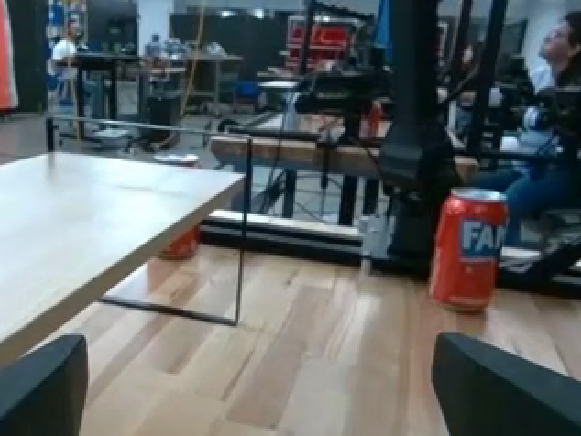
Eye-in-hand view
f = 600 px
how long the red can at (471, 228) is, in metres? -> Judging from the image, the red can at (471, 228) is about 0.130 metres long.
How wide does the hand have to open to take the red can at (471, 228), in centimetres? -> The true width of the red can at (471, 228) is 6.6 centimetres.
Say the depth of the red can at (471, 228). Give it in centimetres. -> From the viewpoint of this photo, the red can at (471, 228) is 61.4 centimetres away.
